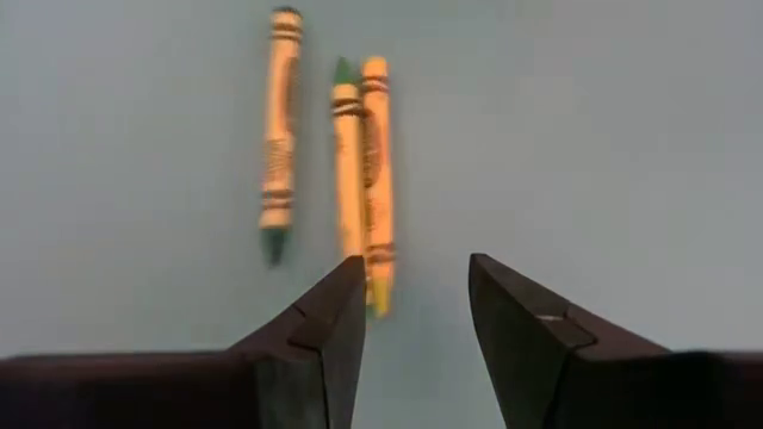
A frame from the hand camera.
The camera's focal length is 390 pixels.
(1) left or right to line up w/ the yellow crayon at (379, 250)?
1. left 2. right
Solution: 1
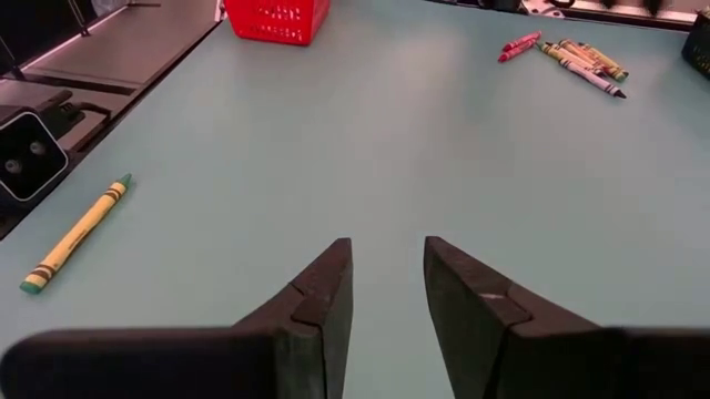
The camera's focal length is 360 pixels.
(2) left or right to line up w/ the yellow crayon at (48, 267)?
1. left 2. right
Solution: 1
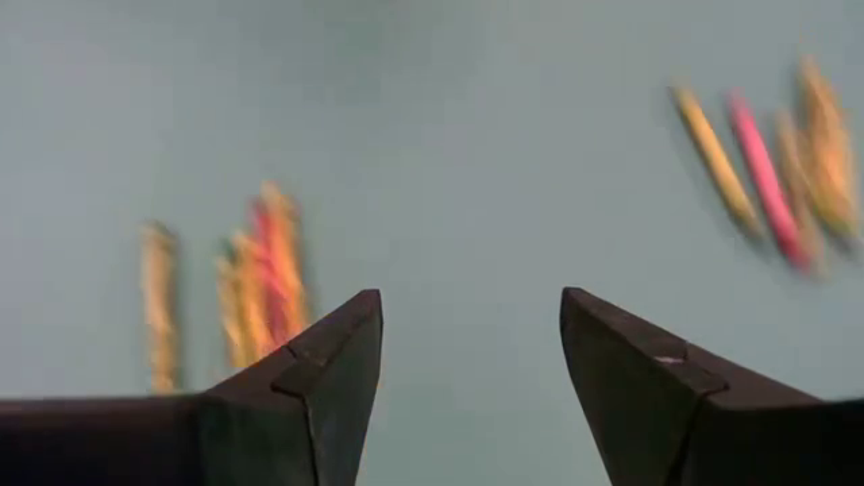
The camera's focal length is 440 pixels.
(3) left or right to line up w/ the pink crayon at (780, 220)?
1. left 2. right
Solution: 2
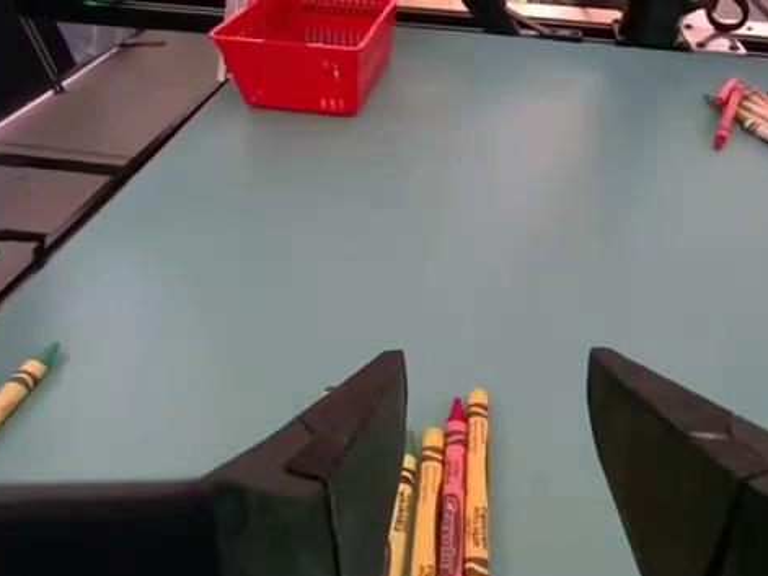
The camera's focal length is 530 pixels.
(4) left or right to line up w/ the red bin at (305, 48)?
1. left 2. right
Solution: 1
